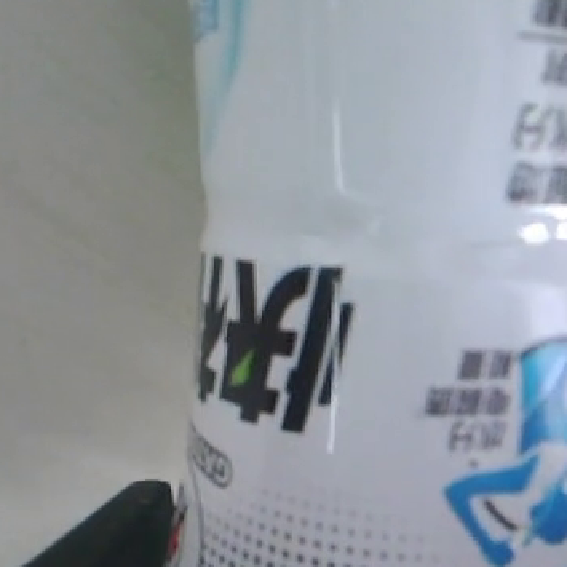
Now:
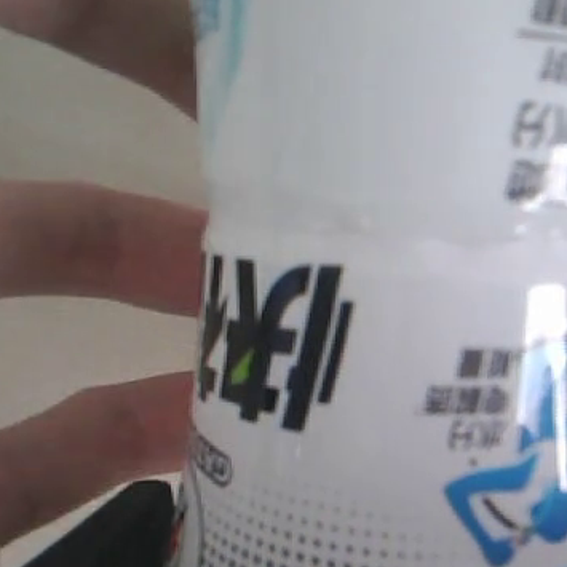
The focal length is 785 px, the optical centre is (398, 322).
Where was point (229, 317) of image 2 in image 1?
moved
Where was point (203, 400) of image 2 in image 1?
moved
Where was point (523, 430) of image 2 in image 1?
moved
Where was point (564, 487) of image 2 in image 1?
moved
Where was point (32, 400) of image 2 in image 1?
out of view
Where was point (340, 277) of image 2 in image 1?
moved
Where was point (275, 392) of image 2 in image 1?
moved
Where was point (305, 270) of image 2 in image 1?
moved
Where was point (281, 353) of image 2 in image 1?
moved
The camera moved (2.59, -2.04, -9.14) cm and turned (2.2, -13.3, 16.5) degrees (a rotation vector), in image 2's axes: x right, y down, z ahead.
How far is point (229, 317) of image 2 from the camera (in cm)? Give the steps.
In image 1: it moved, so can't triangulate
Depth by eye ≈ 8.3 cm
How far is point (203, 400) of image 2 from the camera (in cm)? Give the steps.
In image 1: it moved, so can't triangulate
Depth by eye ≈ 8.7 cm
